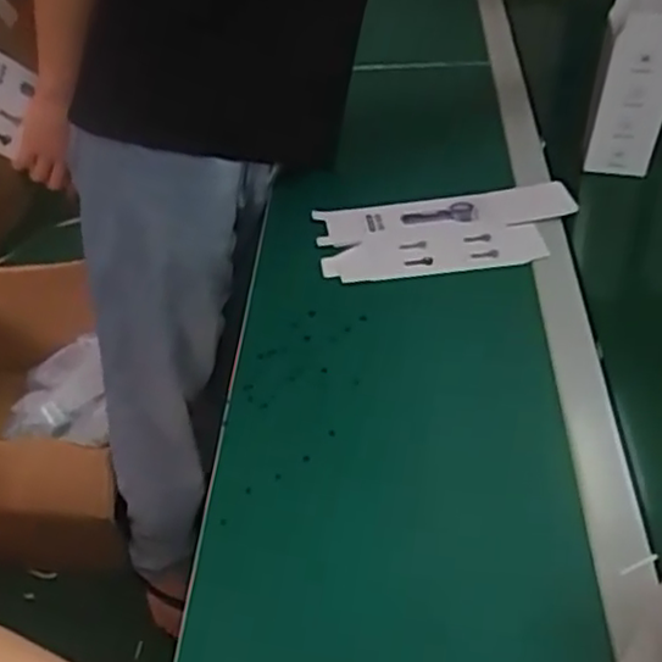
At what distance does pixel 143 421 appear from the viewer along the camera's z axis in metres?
1.131

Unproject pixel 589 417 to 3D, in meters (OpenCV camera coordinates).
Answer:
(0.234, 0.079, 0.739)

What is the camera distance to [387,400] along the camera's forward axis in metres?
0.725

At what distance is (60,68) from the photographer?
0.884 m

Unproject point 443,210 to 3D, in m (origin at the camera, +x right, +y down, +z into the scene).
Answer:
(0.130, -0.141, 0.945)

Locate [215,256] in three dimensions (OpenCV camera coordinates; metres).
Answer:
(-0.140, -0.089, 0.941)

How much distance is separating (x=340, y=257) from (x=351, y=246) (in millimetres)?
24

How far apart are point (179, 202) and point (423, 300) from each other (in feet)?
0.976

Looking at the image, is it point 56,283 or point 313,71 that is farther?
point 56,283

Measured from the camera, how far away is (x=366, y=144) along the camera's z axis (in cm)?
97.6

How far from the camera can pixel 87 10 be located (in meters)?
0.830

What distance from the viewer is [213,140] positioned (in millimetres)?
986

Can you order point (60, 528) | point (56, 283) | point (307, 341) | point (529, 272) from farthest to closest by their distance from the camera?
1. point (56, 283)
2. point (60, 528)
3. point (529, 272)
4. point (307, 341)

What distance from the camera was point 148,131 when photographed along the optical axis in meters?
1.000

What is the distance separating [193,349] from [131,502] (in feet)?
1.252

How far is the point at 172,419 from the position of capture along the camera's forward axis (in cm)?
109.6

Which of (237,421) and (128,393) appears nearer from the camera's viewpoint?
(237,421)

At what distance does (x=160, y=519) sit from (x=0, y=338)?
67.2 centimetres

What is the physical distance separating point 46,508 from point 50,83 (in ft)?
2.305

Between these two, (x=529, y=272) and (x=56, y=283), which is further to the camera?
(x=56, y=283)

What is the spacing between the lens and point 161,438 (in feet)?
3.717

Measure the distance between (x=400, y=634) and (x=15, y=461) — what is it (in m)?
0.856

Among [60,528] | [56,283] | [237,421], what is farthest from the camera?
[56,283]
